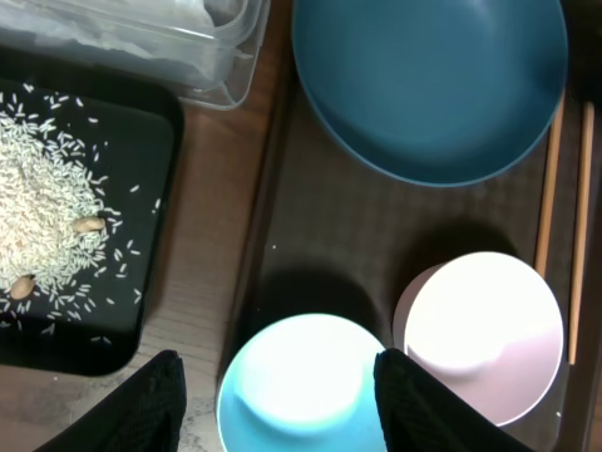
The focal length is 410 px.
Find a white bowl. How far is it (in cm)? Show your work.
Location: (478, 324)
Opposite edges: (423, 274), (553, 380)
Size in the image = sqrt((553 - 423)**2 + (380 - 274)**2) = 168 px
Actual size ~ 11.8 cm
Distance = focal length * actual size / size in the image = 410 * 11.8 / 168 = 28.8 cm
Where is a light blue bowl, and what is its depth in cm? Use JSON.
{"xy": [296, 401], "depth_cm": 29.7}
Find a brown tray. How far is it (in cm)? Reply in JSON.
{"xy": [353, 227], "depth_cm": 31.3}
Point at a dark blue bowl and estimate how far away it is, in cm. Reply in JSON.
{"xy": [433, 74], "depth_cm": 32.6}
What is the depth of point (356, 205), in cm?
31.4
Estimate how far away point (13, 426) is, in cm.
27.5
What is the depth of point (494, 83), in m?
0.328
